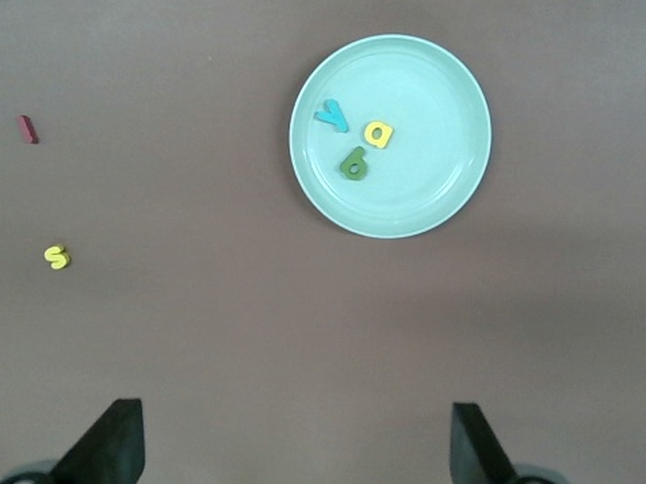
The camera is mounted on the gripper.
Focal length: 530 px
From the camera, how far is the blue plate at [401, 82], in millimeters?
Roughly 520 millimeters from the viewpoint.

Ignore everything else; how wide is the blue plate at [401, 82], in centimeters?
Roughly 19.7 centimeters.

